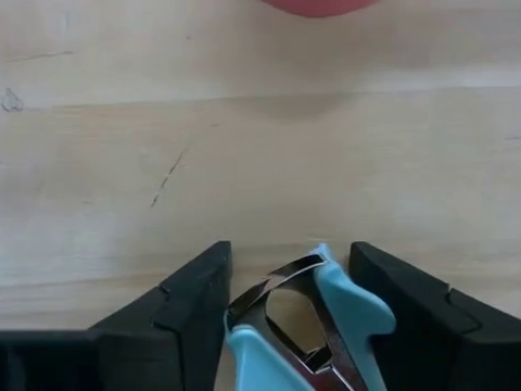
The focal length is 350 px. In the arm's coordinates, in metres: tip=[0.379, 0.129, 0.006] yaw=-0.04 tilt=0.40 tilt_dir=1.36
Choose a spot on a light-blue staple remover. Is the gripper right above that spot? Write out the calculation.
Light-blue staple remover: pixel (312, 318)
Going straight down, the gripper lands at: (290, 259)
Error right in the image ≈ 0.005 m
Error up in the image ≈ -0.015 m
Image right, in the arm's axes = (cos(yaw), sin(yaw)) = (cos(-0.04), sin(-0.04)) = (0.999, -0.040)
Image up, in the arm's axes = (-sin(yaw), cos(yaw)) = (0.040, 0.999)
Move = error right * image right + error up * image up = 0.005 * (0.999, -0.040) + (-0.015) * (0.040, 0.999) = (0.004, -0.015) m
New position = tip + move = (0.379, 0.129) + (0.004, -0.015) = (0.383, 0.114) m
Distance to move = sqrt(0.004^2 + (-0.015)^2) = 0.016 m
Lined up (within 0.02 m)? 0.016 < 0.02, so yes
